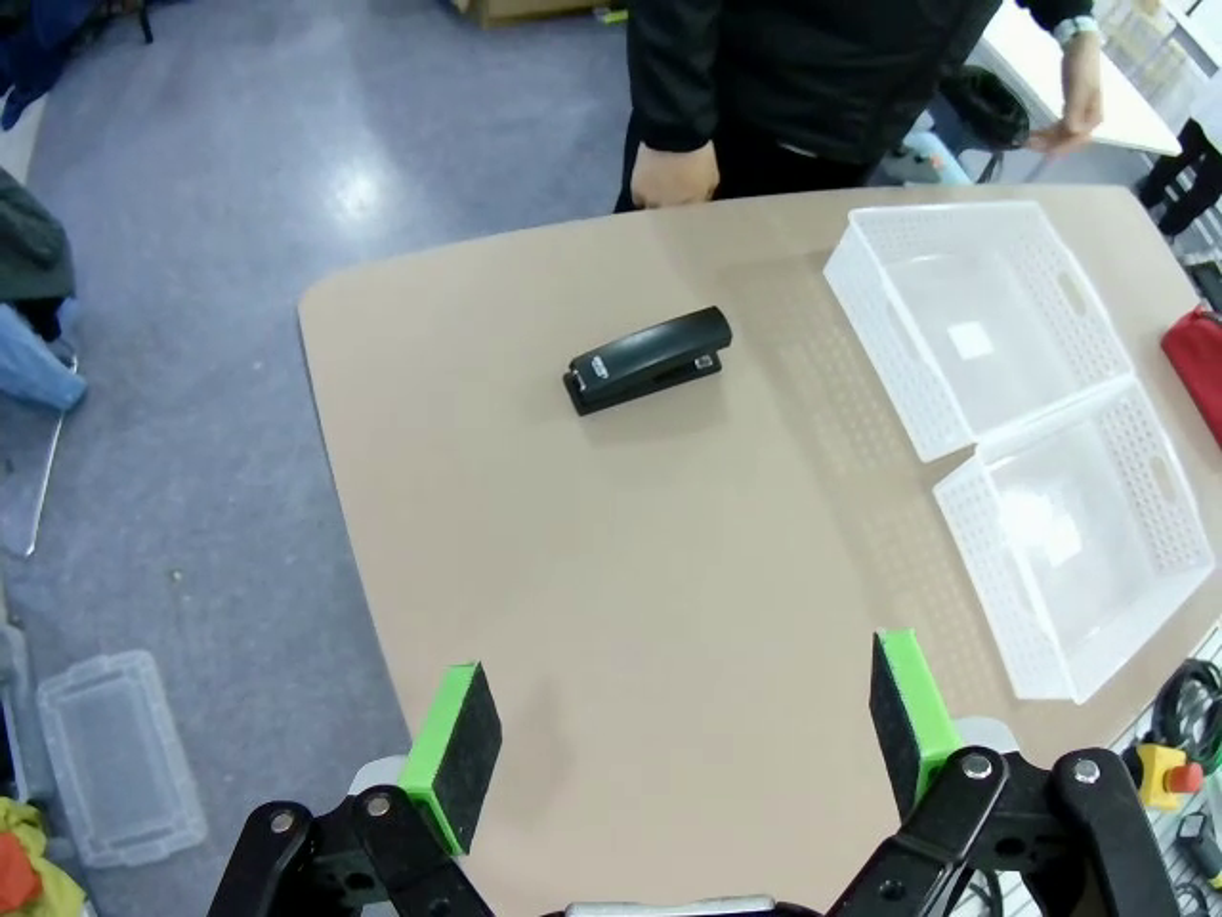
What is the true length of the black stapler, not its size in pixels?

0.118 meters

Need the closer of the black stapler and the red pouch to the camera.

The black stapler

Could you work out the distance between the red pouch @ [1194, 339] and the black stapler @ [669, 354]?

0.744 meters

